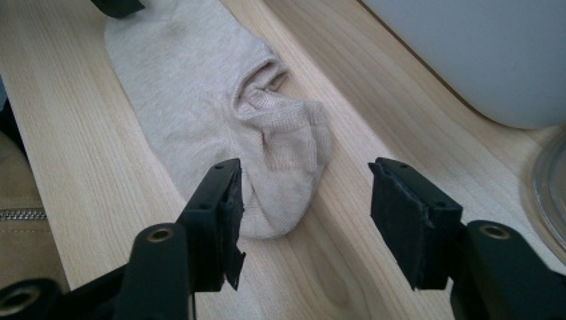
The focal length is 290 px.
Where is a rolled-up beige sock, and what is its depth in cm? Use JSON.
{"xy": [200, 72], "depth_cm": 17.6}
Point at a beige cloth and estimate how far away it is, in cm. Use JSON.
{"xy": [30, 260], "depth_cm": 16.3}
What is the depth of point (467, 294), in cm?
6.3
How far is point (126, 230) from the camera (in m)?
0.15
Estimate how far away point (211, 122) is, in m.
0.17
